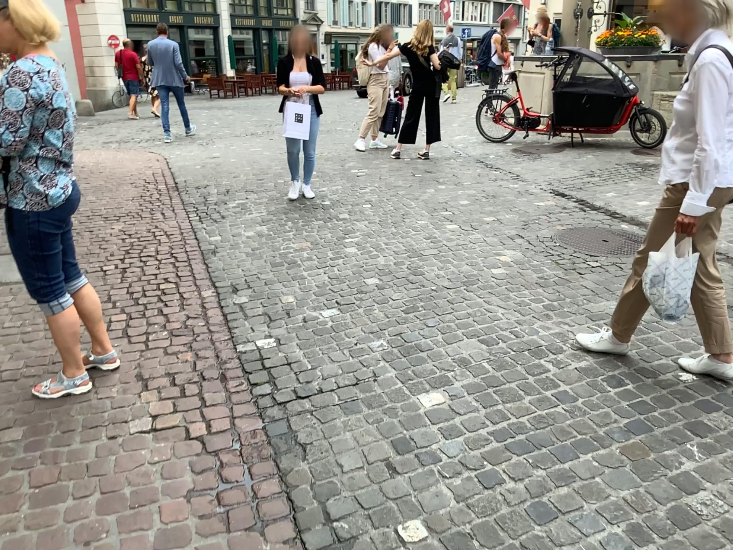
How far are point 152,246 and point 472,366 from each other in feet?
9.76

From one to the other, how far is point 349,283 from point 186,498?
77.0 inches

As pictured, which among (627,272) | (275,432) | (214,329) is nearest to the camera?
(275,432)

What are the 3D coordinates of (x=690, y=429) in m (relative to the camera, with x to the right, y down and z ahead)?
(1.24, 0.58, 2.29)

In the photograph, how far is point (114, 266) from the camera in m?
4.35

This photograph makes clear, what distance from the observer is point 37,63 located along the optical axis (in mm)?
2244

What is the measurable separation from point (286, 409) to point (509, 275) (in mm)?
1858

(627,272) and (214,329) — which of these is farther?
(627,272)

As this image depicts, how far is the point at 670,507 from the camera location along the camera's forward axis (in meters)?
1.93

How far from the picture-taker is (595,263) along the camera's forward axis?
4.02 meters

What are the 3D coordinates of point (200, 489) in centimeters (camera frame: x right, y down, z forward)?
(-56, 75, 214)

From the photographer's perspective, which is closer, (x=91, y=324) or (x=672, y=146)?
(x=672, y=146)

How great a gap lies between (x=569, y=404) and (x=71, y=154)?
7.42 ft

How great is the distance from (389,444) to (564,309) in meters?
1.48

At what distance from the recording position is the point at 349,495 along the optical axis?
6.85 ft

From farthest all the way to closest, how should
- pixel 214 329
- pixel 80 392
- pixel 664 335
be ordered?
pixel 214 329 → pixel 664 335 → pixel 80 392

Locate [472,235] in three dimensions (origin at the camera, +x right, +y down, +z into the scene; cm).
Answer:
(86, -31, 465)

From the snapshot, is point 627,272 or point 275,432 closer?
point 275,432

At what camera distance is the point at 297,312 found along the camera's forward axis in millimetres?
3494

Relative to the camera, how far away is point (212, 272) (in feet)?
13.8

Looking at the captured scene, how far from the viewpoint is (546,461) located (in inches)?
85.4

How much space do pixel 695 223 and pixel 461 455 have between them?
126 centimetres

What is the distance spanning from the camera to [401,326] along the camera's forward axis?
323 cm
